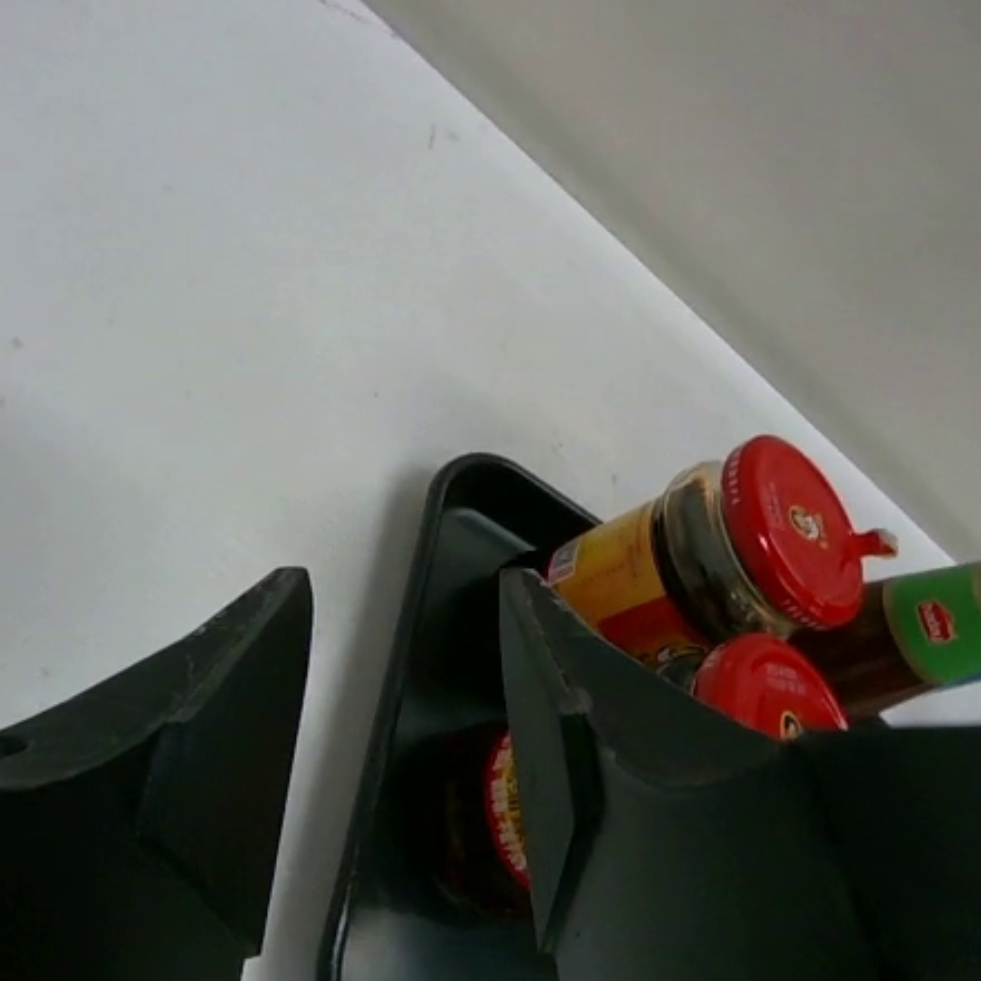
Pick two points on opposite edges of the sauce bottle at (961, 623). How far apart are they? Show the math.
Actual size ≈ 4.0 cm
Endpoints: (946, 567), (977, 678)
Apparent size = √((977 − 946)² + (678 − 567)²) = 115 px
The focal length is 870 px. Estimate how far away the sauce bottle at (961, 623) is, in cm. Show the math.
Depth = focal length × actual size ÷ apparent size = 870 × 4.0 ÷ 115 = 30.3 cm
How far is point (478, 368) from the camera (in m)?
0.431
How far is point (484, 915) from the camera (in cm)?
29.1
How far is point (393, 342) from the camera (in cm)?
40.0
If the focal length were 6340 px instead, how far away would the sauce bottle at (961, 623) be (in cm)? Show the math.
Depth = focal length × actual size ÷ apparent size = 6340 × 4.0 ÷ 115 = 220.5 cm
